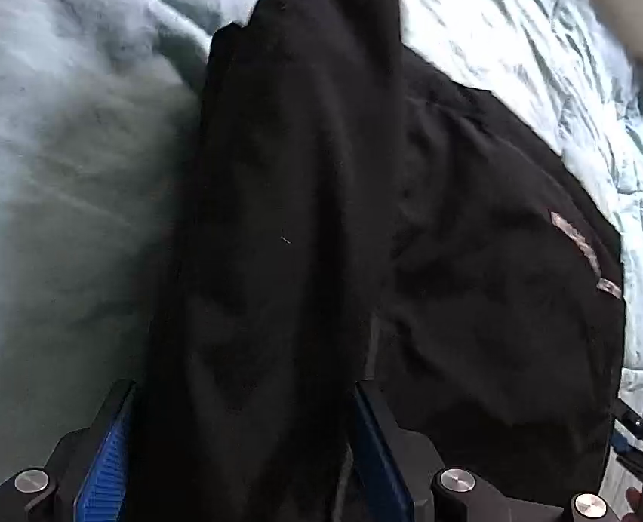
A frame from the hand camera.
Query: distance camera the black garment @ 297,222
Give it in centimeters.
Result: 11.6 cm
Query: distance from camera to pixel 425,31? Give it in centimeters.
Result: 34.3 cm
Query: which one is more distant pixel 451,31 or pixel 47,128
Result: Pixel 451,31
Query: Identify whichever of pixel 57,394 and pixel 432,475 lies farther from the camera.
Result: Pixel 57,394
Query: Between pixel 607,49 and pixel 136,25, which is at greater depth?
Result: Pixel 607,49
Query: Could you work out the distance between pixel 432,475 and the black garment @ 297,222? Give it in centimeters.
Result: 6.8 cm
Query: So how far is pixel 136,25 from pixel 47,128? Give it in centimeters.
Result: 6.4 cm
